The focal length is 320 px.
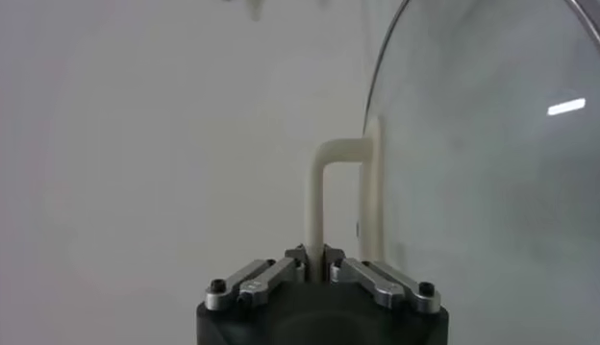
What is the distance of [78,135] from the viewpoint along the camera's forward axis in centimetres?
59.5

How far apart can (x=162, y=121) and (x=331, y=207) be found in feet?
1.165

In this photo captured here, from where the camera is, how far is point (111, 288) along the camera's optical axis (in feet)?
1.855

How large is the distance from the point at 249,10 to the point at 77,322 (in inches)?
26.00

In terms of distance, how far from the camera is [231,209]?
0.581 m

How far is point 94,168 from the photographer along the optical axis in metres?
0.589

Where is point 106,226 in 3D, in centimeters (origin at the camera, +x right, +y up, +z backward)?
(-35.5, -9.9, -57.7)

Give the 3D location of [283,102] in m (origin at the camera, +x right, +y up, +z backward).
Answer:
(-0.032, 0.133, -0.603)

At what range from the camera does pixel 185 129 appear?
1.956 feet

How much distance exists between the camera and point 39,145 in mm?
593

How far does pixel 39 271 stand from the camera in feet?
1.864

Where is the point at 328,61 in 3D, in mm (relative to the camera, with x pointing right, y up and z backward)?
(55, 213, -612)

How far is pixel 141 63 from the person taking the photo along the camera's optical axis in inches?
24.02

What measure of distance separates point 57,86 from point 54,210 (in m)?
0.239

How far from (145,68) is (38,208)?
0.325 metres

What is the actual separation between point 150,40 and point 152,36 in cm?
1.0

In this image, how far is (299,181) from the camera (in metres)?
0.586

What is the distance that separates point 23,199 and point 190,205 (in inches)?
12.26
